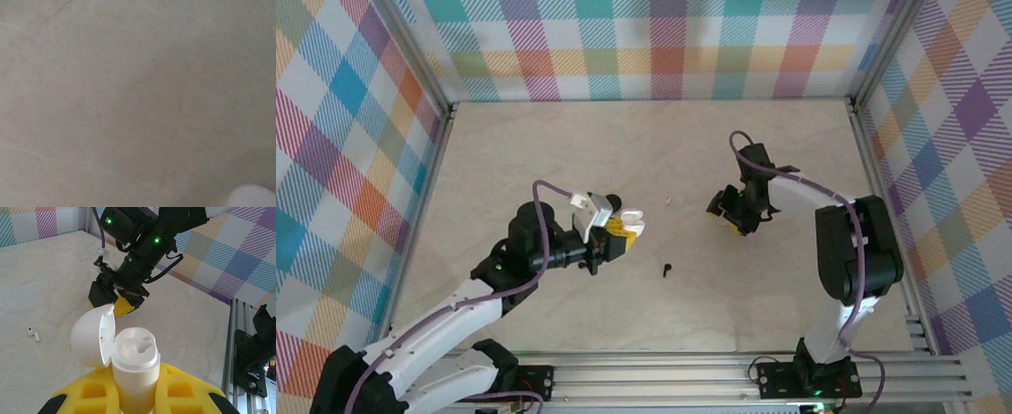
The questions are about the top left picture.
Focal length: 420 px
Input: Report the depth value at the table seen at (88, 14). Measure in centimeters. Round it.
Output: 10 cm
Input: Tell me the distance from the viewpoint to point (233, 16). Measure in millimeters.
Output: 85 mm
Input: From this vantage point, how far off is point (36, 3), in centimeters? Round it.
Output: 10 cm
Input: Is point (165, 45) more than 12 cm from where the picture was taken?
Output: Nope
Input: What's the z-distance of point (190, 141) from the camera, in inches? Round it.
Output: 4 in
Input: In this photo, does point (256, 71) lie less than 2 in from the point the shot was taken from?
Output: Nope
